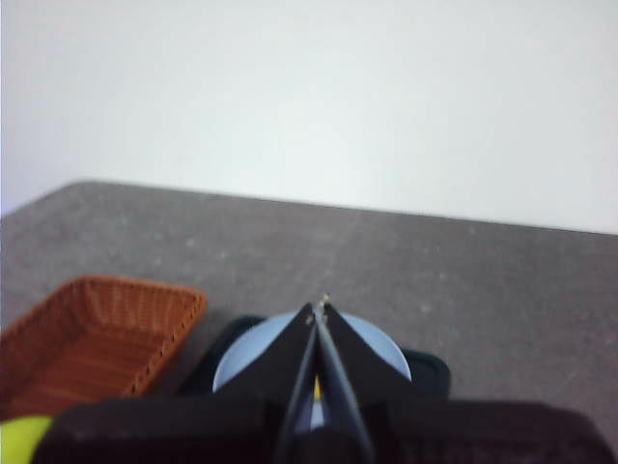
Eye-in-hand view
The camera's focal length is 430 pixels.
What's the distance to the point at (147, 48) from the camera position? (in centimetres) 81.5 centimetres
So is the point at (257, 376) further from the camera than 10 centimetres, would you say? no
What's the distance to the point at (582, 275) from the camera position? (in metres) 0.622 metres
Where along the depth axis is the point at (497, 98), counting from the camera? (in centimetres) 67.8 centimetres
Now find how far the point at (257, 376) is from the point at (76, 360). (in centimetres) 51.2 centimetres
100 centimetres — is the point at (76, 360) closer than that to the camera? yes
